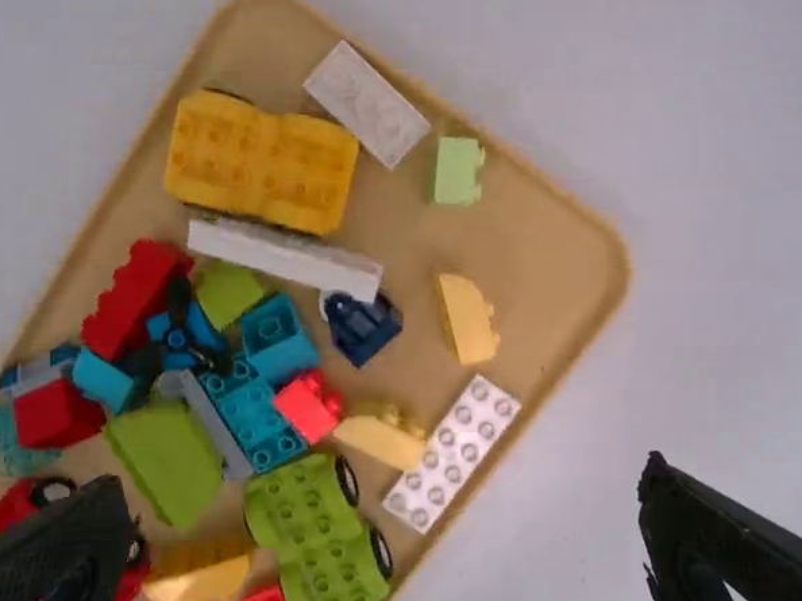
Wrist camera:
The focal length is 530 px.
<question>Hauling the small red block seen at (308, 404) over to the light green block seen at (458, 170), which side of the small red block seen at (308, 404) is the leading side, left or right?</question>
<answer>right</answer>
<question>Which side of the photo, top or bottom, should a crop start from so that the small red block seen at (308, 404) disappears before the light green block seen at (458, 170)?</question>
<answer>bottom</answer>
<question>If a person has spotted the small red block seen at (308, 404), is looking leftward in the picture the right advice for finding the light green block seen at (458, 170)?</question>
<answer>no</answer>
